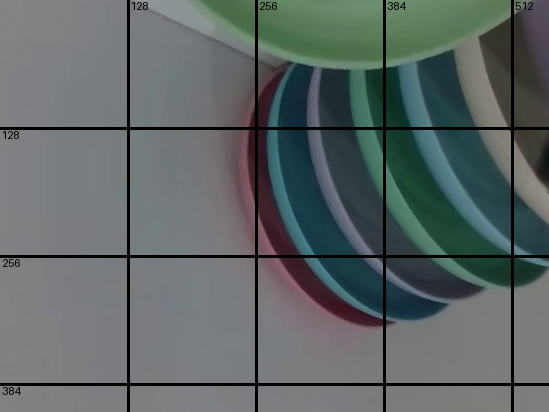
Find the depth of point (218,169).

500 millimeters

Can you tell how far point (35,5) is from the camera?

452 millimeters

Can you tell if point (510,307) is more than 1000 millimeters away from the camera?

No

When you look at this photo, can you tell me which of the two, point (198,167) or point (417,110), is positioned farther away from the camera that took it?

Point (198,167)

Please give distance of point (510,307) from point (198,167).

315 millimeters

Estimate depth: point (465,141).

387 millimeters

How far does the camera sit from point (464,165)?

382 millimeters

